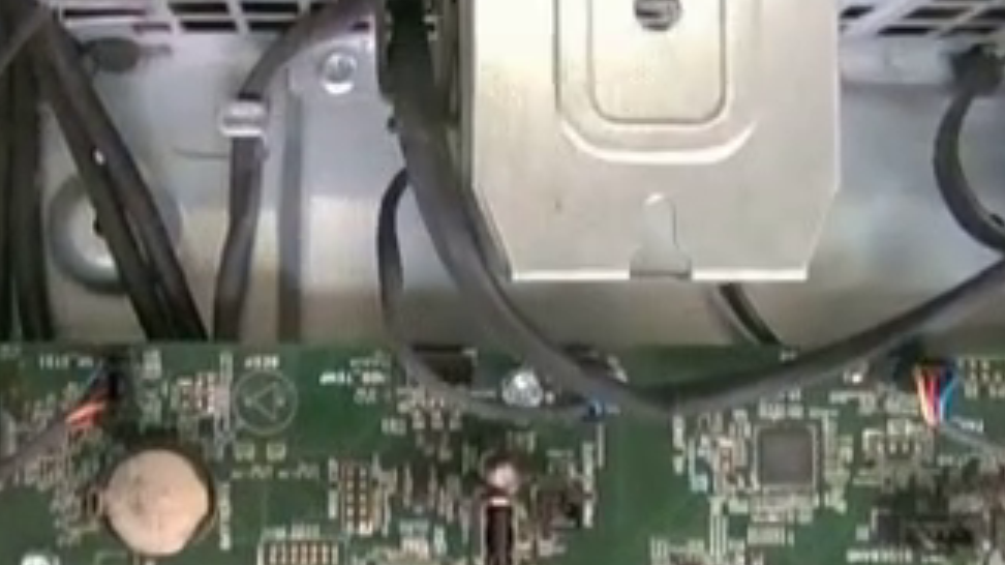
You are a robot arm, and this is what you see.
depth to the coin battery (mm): 235
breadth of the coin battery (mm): 21
